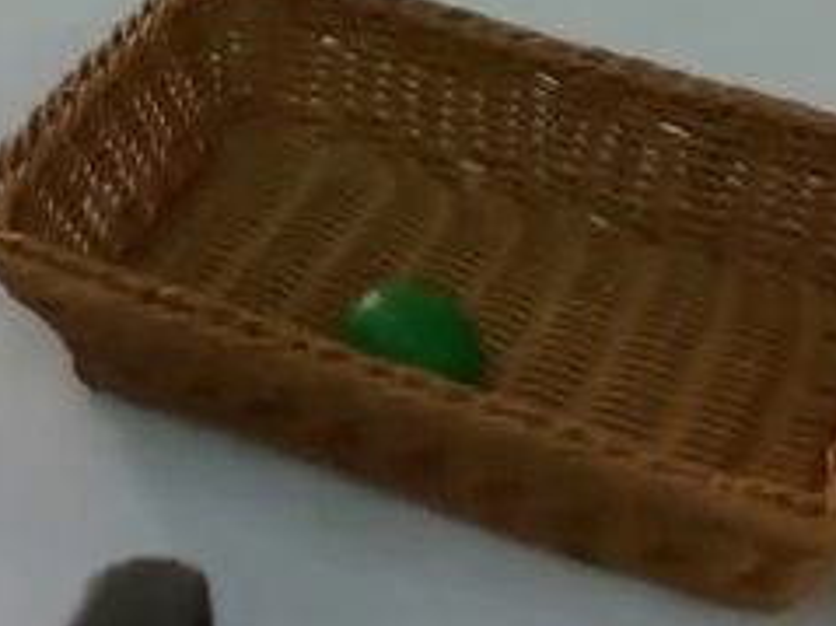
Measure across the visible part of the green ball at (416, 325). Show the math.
True span ~ 4.1 cm
Edges: (354, 307), (481, 345)
Span in the image = sqrt((481 - 354)**2 + (345 - 307)**2) = 133 px
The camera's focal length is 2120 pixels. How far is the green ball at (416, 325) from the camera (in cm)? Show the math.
Depth = focal length * true span / span in the image = 2120 * 4.1 / 133 = 65.4 cm
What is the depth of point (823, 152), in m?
0.690
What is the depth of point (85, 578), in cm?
62.0
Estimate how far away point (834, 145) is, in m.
0.688
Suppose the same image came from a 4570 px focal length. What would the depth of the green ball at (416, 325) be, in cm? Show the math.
Depth = focal length * true span / span in the image = 4570 * 4.1 / 133 = 140.9 cm
